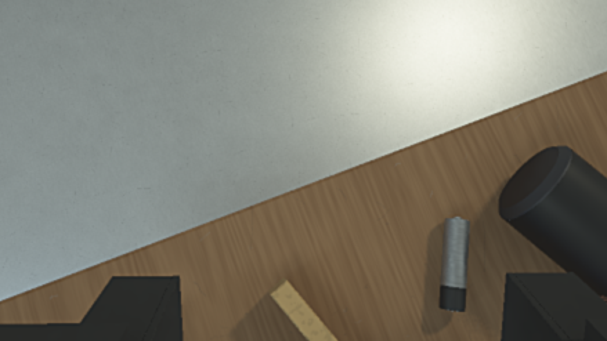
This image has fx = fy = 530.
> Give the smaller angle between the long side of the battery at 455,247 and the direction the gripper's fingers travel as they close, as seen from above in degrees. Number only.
82
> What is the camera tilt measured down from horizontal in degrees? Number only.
80
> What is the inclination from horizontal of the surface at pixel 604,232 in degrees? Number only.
18
